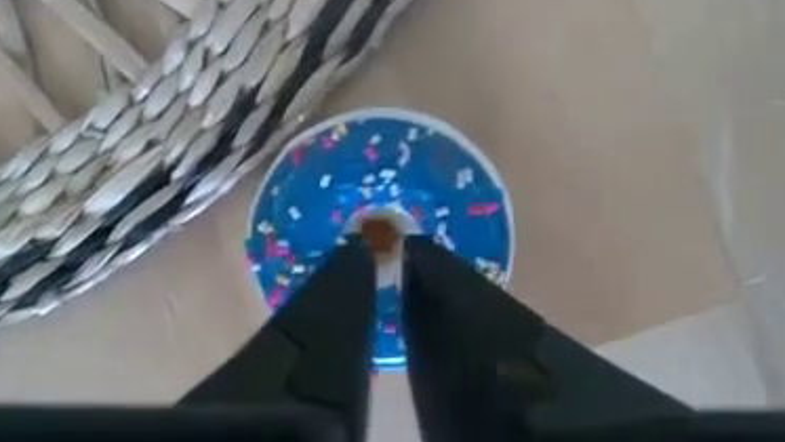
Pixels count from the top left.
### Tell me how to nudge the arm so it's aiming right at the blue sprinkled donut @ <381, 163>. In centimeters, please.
Correction is 0.2 cm left and 1.5 cm up.

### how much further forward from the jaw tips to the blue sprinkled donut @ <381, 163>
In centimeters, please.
Roughly 1.2 cm ahead of the tips.

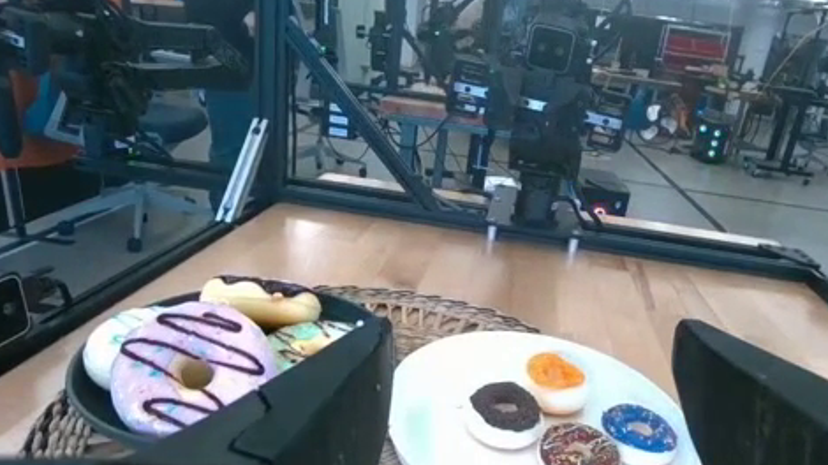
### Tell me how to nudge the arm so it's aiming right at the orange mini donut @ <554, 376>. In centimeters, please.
Correction is 4.3 cm right and 15.7 cm down.

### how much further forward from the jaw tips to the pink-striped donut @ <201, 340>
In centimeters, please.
Roughly 18.1 cm ahead of the tips.

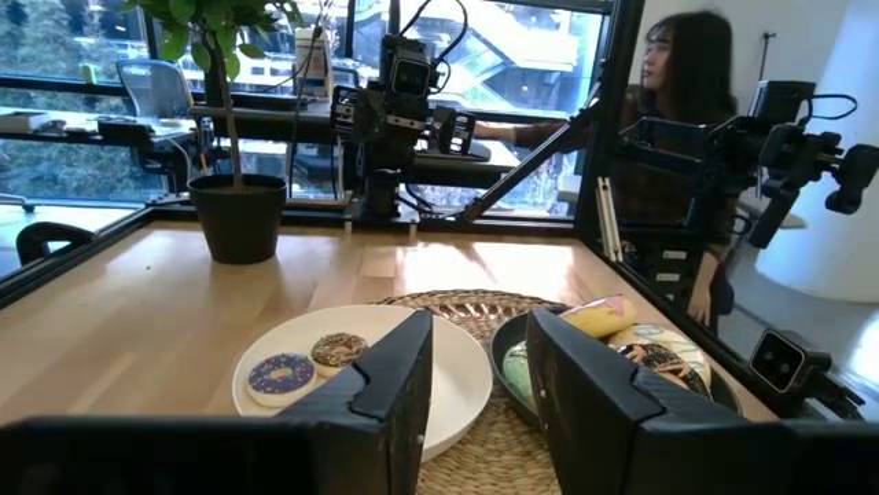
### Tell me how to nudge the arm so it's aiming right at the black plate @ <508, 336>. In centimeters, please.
Correction is 4.5 cm right and 14.3 cm down.

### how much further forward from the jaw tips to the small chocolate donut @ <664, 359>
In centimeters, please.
Roughly 16.5 cm ahead of the tips.

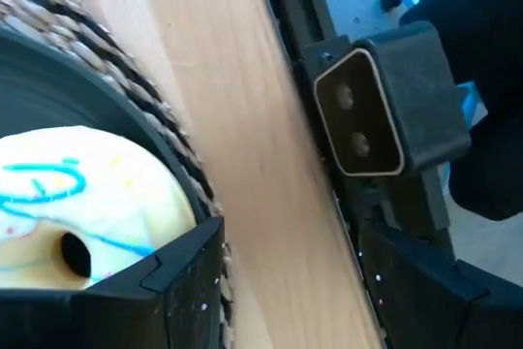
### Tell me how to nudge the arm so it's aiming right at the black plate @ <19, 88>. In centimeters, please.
Correction is 9.2 cm left and 4.8 cm up.

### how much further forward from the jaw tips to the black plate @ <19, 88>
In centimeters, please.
Roughly 1.3 cm ahead of the tips.

